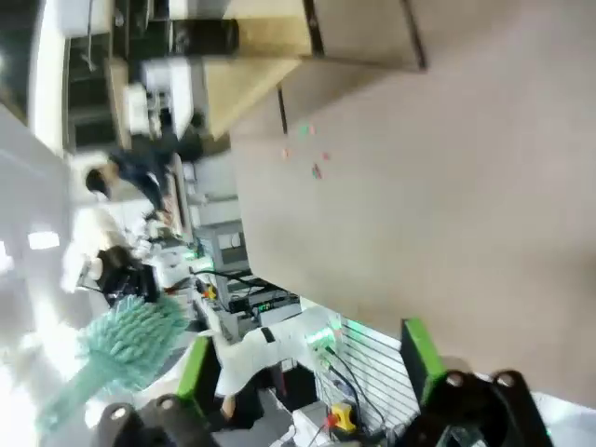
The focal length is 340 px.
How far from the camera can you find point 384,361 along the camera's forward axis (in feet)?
2.51

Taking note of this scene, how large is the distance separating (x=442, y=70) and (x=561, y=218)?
0.21 metres

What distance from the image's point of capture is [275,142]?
0.76 meters

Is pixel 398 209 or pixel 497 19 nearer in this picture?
pixel 497 19

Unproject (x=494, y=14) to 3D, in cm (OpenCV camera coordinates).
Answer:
(20.3, -22.2, 25.2)

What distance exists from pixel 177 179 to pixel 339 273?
181.7 cm

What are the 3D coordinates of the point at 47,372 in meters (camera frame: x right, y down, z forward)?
(-2.515, 1.420, 2.462)

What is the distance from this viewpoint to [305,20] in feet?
0.92

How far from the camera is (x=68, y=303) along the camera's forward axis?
384.5cm

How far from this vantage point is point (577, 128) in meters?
0.21

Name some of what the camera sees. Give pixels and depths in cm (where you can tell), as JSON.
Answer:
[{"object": "shelf", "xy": [262, 93], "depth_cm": 40.3}, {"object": "duster", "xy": [122, 349]}]

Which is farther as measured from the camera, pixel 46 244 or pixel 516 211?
pixel 46 244

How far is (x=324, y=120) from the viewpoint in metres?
0.57

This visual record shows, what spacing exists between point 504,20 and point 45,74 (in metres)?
6.30

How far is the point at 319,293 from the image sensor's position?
2.289ft

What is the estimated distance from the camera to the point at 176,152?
2185 mm

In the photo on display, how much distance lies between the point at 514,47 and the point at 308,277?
1.942 ft
